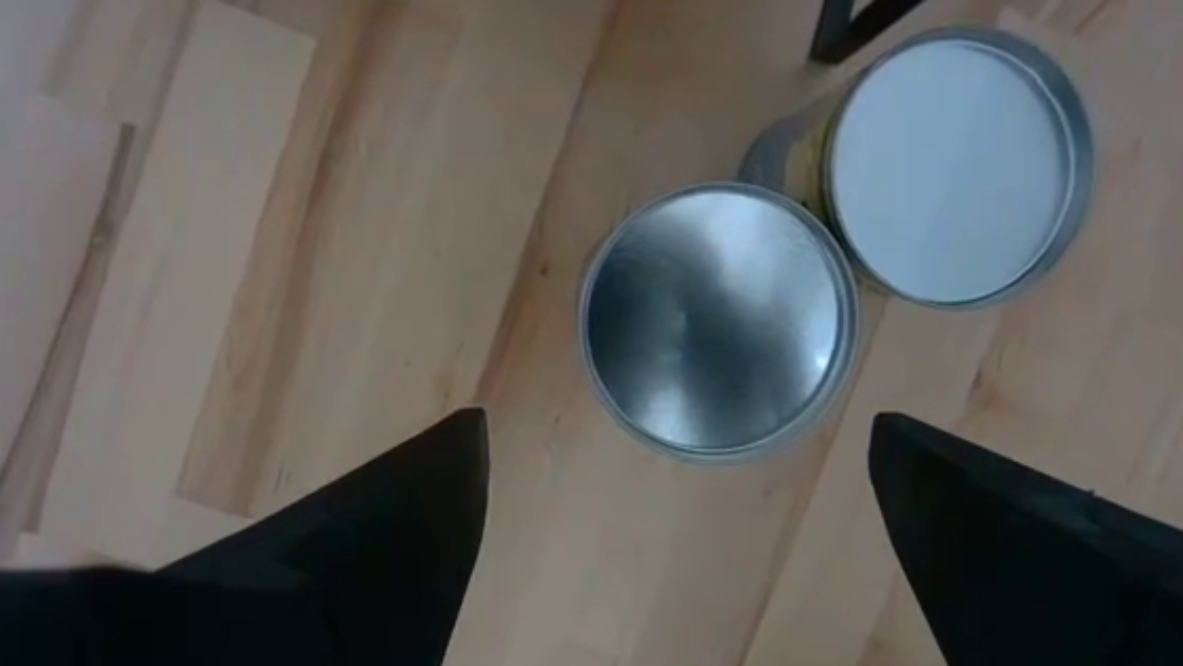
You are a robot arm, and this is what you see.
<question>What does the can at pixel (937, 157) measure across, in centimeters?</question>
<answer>7.0 centimetres</answer>
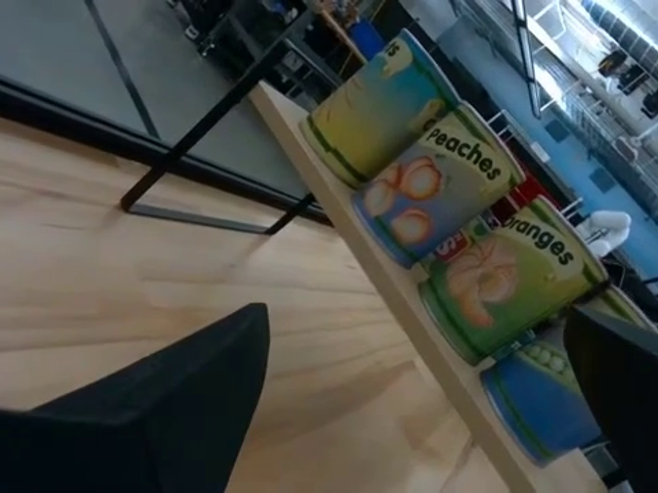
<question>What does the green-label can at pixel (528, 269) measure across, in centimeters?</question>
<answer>6.0 centimetres</answer>
